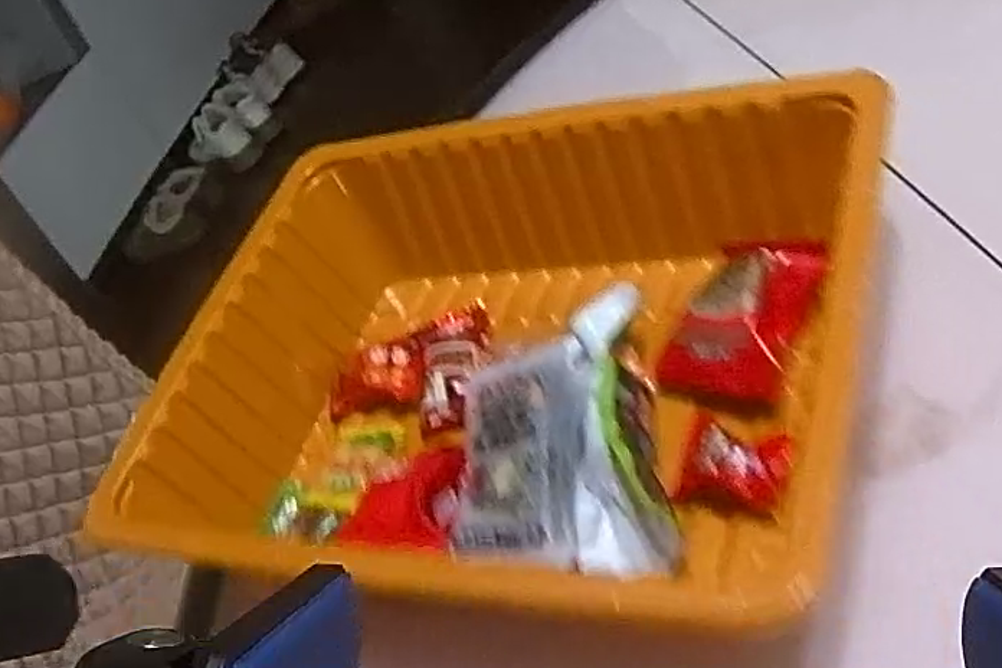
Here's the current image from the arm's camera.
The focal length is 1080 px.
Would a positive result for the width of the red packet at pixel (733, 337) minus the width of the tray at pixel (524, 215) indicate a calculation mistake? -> Yes.
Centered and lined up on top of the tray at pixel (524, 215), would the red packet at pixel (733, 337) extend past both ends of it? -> No.
